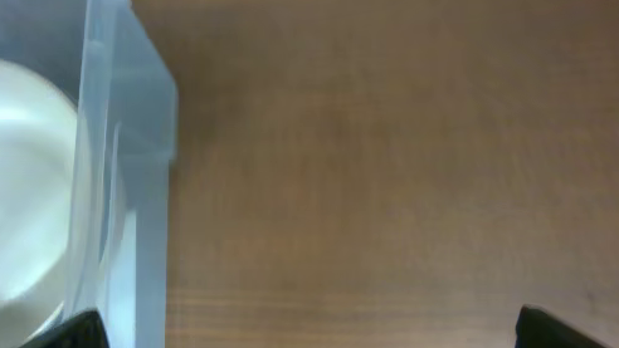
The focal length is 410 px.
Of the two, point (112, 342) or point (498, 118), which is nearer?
point (112, 342)

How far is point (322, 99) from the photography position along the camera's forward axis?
320 mm

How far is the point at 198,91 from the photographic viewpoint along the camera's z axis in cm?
32.9

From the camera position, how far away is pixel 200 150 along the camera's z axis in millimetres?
317

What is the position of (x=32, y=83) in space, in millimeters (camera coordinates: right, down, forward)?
(-177, -58, 257)

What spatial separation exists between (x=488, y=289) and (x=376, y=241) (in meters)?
0.082

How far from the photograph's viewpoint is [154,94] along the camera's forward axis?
1.004 feet

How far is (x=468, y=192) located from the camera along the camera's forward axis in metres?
0.296

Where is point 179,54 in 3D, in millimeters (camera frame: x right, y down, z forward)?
(-108, -99, 338)

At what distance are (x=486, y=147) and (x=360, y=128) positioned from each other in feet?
0.306

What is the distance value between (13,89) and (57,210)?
0.087 meters

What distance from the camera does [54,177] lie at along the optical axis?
11.48 inches

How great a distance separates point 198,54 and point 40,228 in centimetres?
17.8

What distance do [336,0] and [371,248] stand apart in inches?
8.01

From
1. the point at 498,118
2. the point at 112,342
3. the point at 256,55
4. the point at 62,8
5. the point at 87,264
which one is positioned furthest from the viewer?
the point at 256,55

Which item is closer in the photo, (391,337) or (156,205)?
(391,337)

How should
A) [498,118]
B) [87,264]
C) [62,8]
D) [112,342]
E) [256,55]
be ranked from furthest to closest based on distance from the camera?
[256,55] > [498,118] > [112,342] > [62,8] > [87,264]

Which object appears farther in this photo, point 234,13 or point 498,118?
point 234,13

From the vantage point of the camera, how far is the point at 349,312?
0.925ft

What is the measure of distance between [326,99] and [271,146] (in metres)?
0.056

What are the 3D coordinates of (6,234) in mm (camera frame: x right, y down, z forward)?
(-221, 44, 291)

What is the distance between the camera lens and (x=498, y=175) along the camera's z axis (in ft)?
0.977

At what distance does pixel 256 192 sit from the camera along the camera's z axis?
1.006 feet
